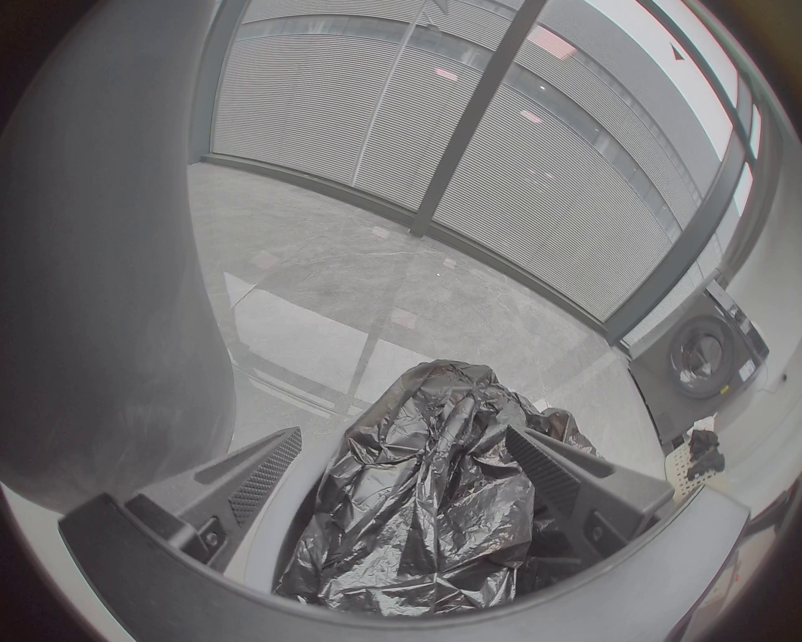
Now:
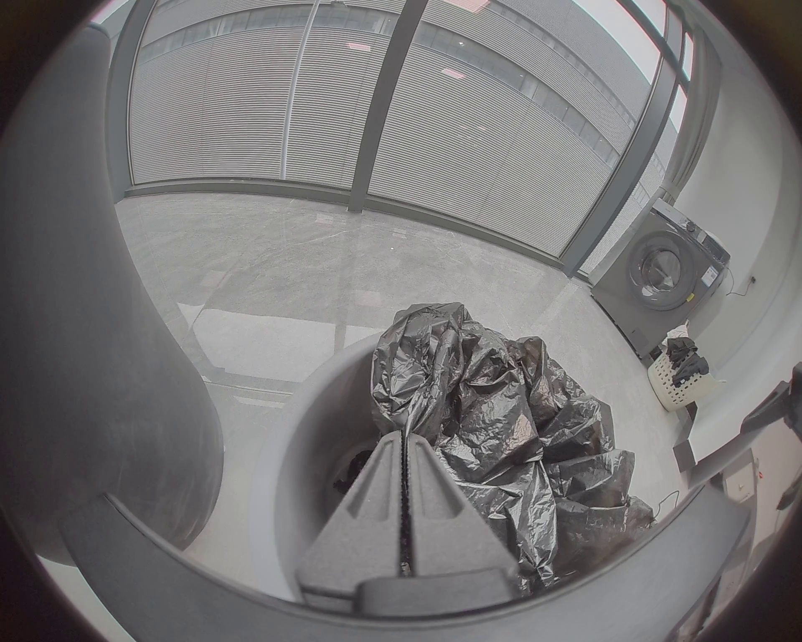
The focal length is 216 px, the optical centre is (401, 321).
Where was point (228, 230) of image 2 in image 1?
[292, 222]
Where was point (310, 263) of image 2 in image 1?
[363, 276]
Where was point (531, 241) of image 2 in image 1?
[580, 301]
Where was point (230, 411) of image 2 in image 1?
[250, 400]
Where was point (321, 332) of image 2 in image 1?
[359, 347]
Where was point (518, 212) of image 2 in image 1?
[574, 269]
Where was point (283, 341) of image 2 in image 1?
[321, 347]
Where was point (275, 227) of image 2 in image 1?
[337, 231]
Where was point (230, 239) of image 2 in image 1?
[292, 232]
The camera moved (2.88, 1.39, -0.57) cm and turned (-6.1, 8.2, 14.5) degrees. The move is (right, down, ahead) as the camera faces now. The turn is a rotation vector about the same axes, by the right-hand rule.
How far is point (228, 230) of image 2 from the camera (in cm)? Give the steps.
In image 1: (292, 222)
Lens distortion: too large to triangulate
Depth ≈ 55.6 cm
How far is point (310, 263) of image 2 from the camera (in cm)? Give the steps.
In image 1: (363, 276)
Lens distortion: small
Corrected for the turn = (363, 276) rotated by (6.1, -8.2, -14.5) degrees = (315, 265)
Parallax in x = 315 - 310 = 5 px, too small to triangulate
Depth ≈ 54.6 cm
